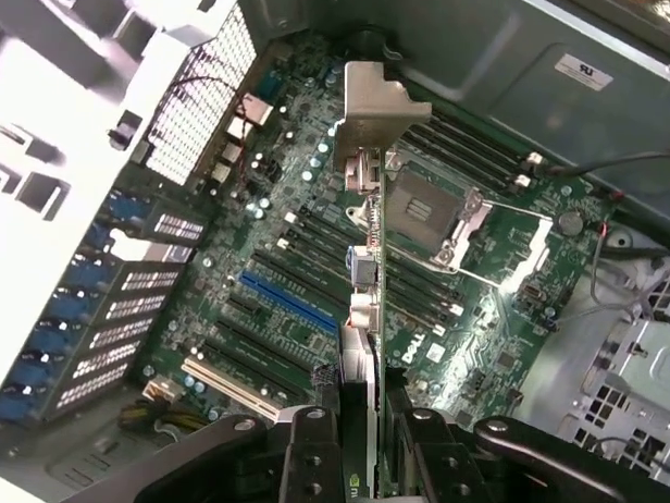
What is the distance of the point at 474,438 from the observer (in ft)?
0.334

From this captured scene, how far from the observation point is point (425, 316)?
345 millimetres

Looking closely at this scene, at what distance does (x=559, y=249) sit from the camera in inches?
13.77

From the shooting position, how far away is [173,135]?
26.5 centimetres

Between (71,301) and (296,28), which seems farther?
(296,28)

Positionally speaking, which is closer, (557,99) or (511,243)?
(557,99)

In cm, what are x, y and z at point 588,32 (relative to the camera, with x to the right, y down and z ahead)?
(12.3, -10.7, 20.7)

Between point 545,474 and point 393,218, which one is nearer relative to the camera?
point 545,474

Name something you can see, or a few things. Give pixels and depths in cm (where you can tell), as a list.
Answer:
- graphics card (371, 121)
- motherboard (501, 351): 34.6 cm

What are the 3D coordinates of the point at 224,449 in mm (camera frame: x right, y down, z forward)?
(-23, 42, 90)

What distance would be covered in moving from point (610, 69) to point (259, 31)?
22.0 cm

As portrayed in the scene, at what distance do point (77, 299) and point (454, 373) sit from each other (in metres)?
0.273

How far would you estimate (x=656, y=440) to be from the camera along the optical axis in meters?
0.282

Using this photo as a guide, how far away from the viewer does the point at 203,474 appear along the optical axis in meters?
0.086

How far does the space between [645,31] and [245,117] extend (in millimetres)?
249

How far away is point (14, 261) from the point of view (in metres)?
0.362

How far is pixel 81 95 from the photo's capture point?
0.369 metres

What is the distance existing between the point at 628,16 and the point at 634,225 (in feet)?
0.722
